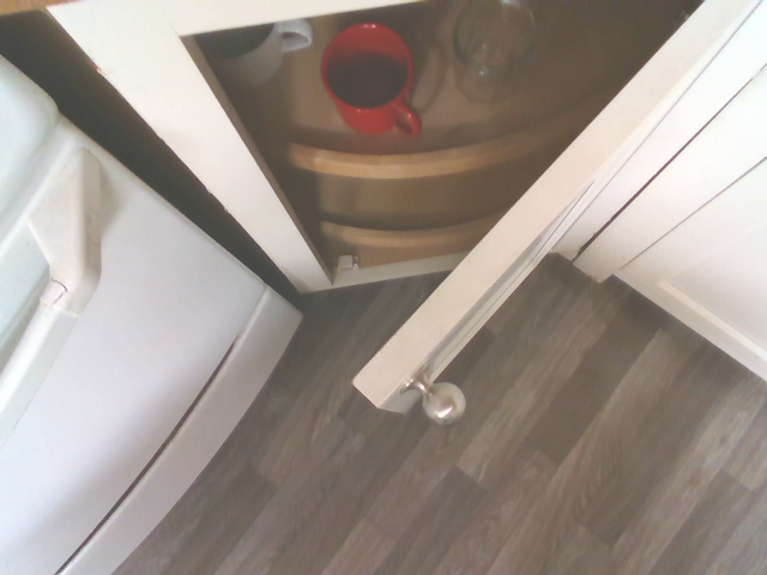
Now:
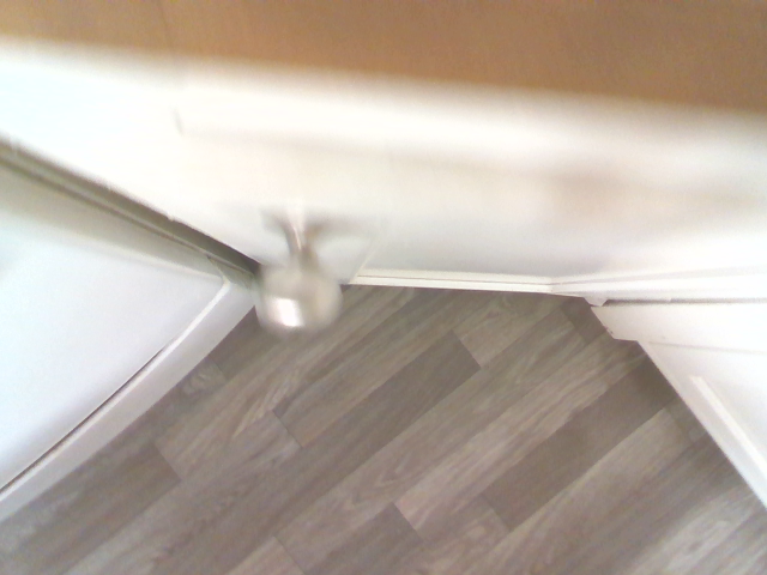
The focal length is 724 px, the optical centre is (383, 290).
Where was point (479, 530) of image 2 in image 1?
[533, 470]
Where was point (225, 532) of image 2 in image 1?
[323, 523]
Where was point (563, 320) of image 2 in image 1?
[553, 280]
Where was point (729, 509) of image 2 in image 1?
[744, 401]
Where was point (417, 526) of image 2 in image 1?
[479, 479]
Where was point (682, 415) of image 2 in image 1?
[676, 331]
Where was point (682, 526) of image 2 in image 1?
[707, 425]
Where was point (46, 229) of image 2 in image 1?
[139, 183]
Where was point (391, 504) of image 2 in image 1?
[453, 467]
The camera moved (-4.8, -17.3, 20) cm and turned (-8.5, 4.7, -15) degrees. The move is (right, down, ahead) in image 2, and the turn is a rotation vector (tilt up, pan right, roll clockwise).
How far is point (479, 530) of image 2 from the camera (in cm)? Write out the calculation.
In image 1: (533, 470)
Lens distortion: small
Without the rotation = (533, 470) rotated by (8.5, -4.7, 15) degrees = (433, 383)
Disparity in y = 383 - 530 = -147 px
Pixels from centre = 383 - 290 = 93 px
Depth = (focal length * move down - pixels from centre * move ahead) / disparity = (724 * (-17.3) - 93 * 20) / (-147) = (-12525.2 - 1860) / (-147) = -14385.2 / (-147) = 97.9 cm
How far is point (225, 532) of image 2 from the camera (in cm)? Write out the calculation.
In image 1: (323, 523)
Lens distortion: small
Without the rotation = (323, 523) rotated by (8.5, -4.7, 15) degrees = (223, 382)
Disparity in y = 382 - 532 = -150 px
Pixels from centre = 382 - 290 = 92 px
Depth = (focal length * move down - pixels from centre * move ahead) / disparity = (724 * (-17.3) - 92 * 20) / (-150) = (-12525.2 - 1840) / (-150) = -14365.2 / (-150) = 95.8 cm
